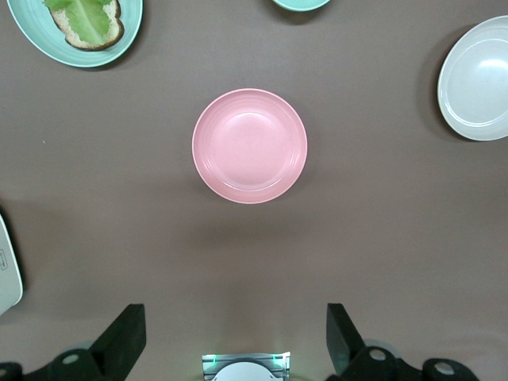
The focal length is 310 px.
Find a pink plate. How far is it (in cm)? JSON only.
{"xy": [249, 139], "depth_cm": 54.4}
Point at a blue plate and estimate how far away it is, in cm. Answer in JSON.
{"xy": [30, 13], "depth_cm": 47.3}
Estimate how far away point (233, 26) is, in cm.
49.7
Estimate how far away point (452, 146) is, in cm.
55.9
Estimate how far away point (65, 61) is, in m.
0.487
